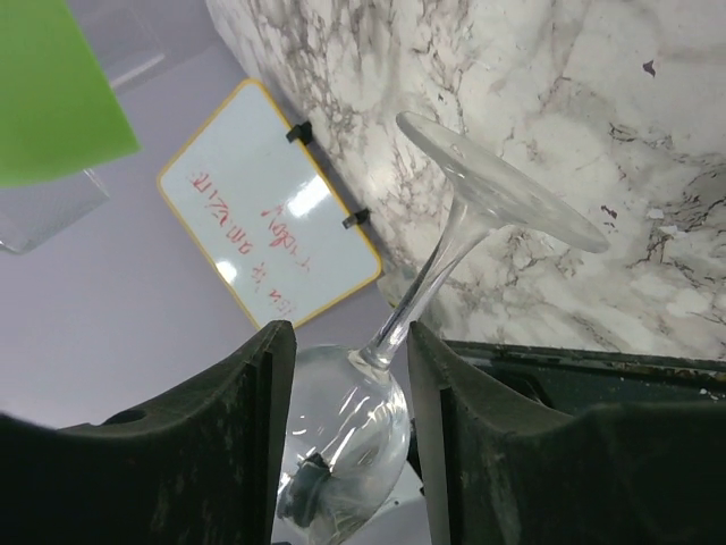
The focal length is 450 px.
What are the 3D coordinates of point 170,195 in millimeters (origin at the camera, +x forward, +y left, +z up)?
(764, 338, 138)

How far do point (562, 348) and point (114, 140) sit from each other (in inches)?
13.54

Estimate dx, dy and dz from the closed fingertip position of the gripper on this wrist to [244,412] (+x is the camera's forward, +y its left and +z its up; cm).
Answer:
(-5.9, 1.9, -0.8)

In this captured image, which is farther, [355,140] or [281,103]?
[281,103]

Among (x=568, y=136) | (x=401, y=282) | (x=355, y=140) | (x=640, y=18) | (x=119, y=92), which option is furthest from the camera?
(x=119, y=92)

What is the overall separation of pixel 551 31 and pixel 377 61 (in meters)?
0.182

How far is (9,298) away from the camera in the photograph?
0.792 metres

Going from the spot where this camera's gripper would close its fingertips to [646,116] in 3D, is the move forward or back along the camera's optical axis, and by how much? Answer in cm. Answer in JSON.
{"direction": "forward", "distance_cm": 2.8}

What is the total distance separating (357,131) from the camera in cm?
48.1

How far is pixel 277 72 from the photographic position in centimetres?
62.4

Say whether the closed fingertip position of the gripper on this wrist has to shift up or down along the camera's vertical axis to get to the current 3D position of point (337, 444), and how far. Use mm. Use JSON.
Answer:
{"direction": "down", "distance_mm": 40}

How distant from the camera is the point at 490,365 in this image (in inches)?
21.43

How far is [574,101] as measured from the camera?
8.01 inches

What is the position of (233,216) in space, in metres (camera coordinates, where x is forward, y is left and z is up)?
(0.732, 0.220, 0.098)

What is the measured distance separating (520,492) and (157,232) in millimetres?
887

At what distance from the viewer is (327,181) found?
2.135 ft

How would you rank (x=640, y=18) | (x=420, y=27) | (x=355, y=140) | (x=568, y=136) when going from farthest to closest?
(x=355, y=140), (x=420, y=27), (x=568, y=136), (x=640, y=18)

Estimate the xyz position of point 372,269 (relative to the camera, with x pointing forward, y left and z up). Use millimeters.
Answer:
(673, -9, 9)

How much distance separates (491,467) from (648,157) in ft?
0.613

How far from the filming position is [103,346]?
0.797 metres

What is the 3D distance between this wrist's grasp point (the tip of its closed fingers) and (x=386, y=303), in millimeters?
697

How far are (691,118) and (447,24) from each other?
0.464 ft

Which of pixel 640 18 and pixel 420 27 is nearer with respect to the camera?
pixel 640 18

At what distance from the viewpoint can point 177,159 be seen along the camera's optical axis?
73.4 cm

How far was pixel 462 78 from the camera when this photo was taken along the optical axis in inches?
10.51

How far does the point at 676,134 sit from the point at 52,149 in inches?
10.22

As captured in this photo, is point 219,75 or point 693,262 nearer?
point 693,262
